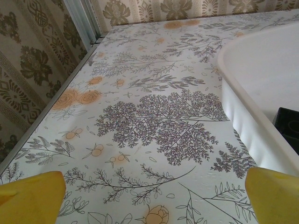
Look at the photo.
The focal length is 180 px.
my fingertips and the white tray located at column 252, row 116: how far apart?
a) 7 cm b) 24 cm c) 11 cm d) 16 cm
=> a
